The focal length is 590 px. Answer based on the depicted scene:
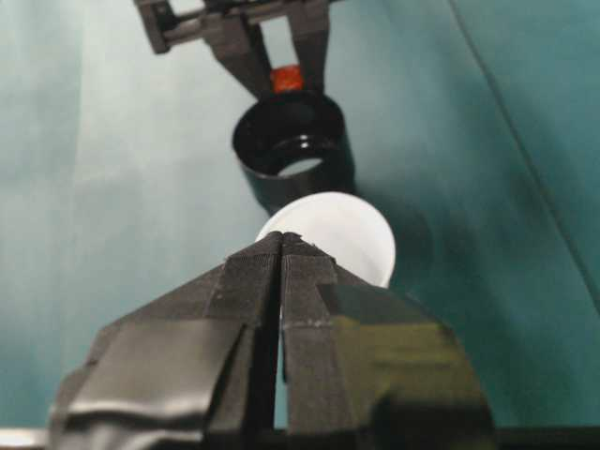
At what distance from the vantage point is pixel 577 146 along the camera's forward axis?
15.80 inches

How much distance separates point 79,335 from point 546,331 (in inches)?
11.98

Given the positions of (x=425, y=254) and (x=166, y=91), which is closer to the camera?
(x=425, y=254)

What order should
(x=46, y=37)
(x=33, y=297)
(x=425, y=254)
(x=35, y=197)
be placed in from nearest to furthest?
(x=425, y=254)
(x=33, y=297)
(x=35, y=197)
(x=46, y=37)

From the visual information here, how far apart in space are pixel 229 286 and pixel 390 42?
17.51 inches

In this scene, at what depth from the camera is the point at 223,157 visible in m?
0.46

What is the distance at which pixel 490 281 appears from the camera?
1.185 feet

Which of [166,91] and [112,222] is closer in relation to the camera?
[112,222]

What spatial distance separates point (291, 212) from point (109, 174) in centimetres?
21.1

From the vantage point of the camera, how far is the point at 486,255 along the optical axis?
0.37 metres

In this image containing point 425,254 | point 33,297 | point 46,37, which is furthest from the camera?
point 46,37

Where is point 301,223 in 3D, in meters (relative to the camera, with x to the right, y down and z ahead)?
(-0.006, -0.017, 0.341)

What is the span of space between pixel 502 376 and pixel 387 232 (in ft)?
0.35

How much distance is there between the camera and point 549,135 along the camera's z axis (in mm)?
411

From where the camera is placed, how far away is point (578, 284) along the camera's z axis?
1.148ft

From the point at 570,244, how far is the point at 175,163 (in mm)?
296

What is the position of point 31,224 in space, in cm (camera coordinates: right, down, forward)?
(-22.5, -2.2, 46.6)

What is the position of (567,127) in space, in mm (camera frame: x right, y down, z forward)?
(181, -88, 411)

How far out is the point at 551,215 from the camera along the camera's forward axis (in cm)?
37.8

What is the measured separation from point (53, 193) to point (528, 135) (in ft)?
1.22

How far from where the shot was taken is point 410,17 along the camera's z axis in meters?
0.50

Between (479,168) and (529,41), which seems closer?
(479,168)

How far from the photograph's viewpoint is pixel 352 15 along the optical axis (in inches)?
20.17
